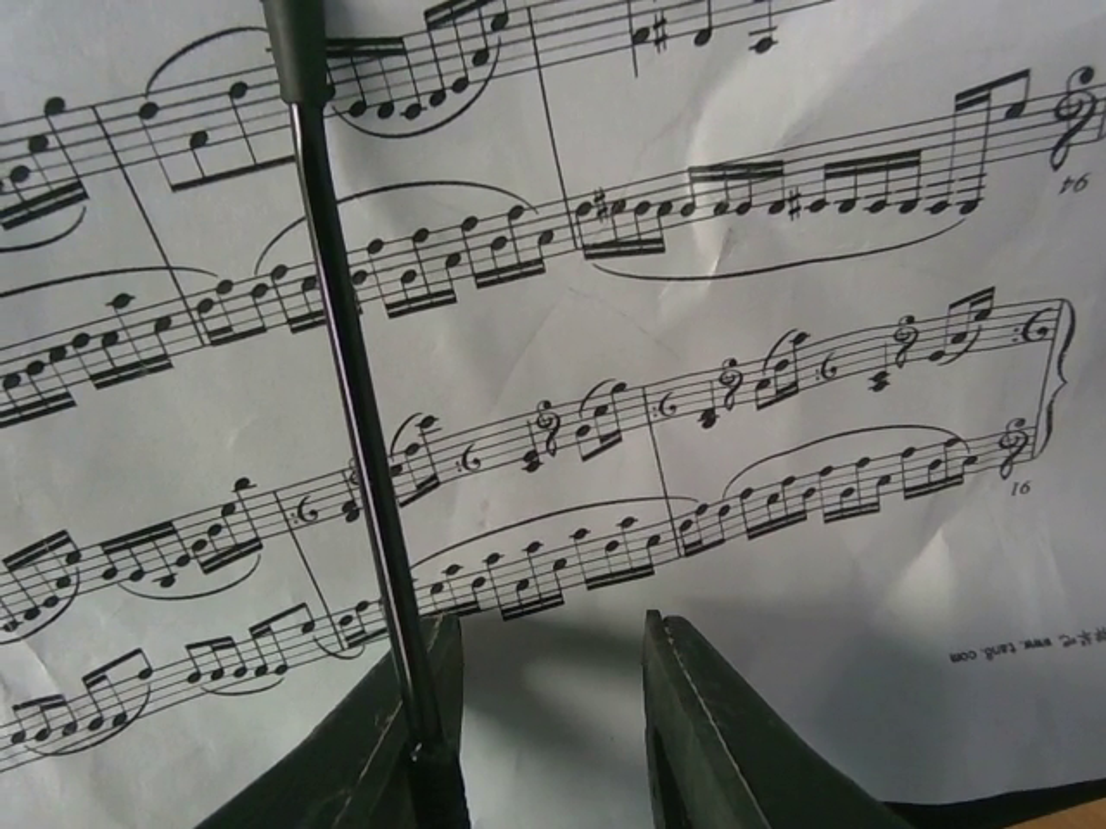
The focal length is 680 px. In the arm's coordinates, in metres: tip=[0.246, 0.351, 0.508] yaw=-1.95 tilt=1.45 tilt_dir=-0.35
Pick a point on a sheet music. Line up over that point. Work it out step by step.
Sheet music: at (728, 280)
Spot straight below the gripper: (552, 650)
Offset right in the image ≈ 0.032 m
Offset up in the image ≈ 0.014 m
Image right, in the arm's axes = (cos(yaw), sin(yaw)) = (cos(-1.95), sin(-1.95)) = (-0.370, -0.929)
Image up, in the arm's axes = (-sin(yaw), cos(yaw)) = (0.929, -0.370)
Move = offset right × image right + offset up × image up = 0.032 × (-0.370, -0.929) + 0.014 × (0.929, -0.370) = (0.001, -0.035) m
Goal = tip + move = (0.246, 0.351) + (0.001, -0.035) = (0.247, 0.316) m
Distance to move = √(0.001² + (-0.035)²) = 0.035 m
Lined up already (within 0.02 m)? 0.035 ≥ 0.02, so no
